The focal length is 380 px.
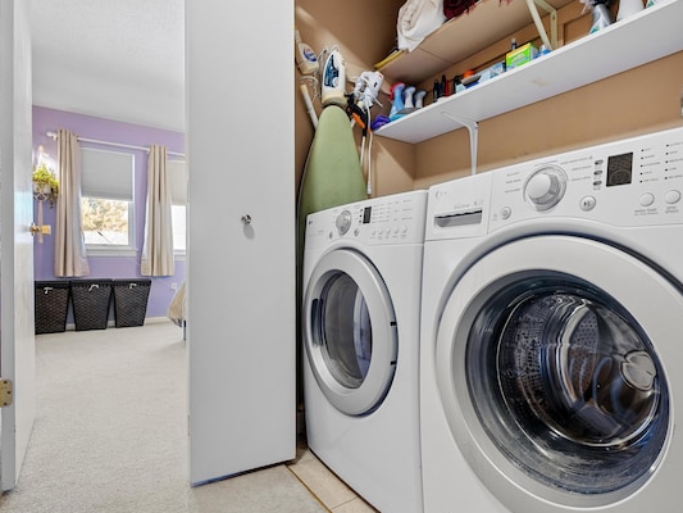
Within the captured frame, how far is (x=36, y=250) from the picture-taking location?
4.38 meters

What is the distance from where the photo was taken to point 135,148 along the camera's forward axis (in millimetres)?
4923

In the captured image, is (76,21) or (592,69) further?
(76,21)

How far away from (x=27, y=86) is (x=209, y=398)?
159 centimetres

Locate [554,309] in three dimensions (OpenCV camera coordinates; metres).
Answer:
(0.45, 0.11, 0.79)

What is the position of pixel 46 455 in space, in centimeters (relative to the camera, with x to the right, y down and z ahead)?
(-111, 76, 152)

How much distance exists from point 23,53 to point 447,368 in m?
1.99

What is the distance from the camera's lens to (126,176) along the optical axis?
16.2ft

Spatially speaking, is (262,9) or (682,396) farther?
(262,9)

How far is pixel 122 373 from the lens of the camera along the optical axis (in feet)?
8.61

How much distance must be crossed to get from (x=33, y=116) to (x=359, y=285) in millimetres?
4954

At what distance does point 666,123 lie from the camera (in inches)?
47.4

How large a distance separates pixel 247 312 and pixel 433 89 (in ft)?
4.83

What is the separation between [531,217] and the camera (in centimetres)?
71

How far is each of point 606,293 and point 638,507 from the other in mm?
314

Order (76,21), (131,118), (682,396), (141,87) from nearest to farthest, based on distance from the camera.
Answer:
(682,396) → (76,21) → (141,87) → (131,118)

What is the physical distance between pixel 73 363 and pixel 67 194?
2.44 metres

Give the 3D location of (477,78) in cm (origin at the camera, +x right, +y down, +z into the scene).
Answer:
(61, -79, 166)

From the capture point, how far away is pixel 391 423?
104cm

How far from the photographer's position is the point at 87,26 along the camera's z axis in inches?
114

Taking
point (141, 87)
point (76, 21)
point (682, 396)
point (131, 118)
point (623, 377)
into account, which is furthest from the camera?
point (131, 118)

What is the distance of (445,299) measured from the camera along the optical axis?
880 millimetres
